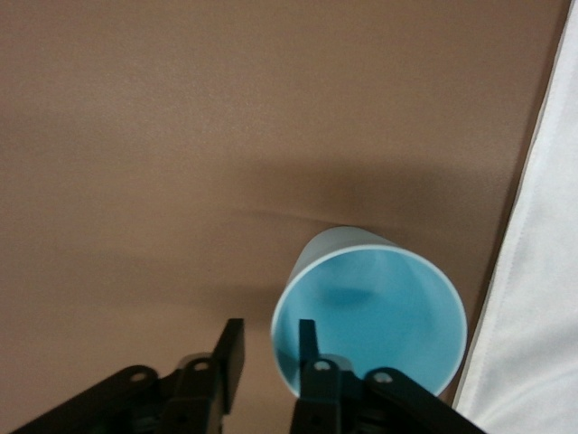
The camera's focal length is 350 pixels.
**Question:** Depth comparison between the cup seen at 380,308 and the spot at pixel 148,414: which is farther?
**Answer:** The cup seen at 380,308.

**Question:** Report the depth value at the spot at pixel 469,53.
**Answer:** Approx. 194 millimetres.

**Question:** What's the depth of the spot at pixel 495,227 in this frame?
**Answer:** Approx. 212 millimetres.

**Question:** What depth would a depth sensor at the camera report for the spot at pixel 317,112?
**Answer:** Approx. 201 millimetres.

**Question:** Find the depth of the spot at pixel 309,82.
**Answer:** Approx. 198 millimetres.

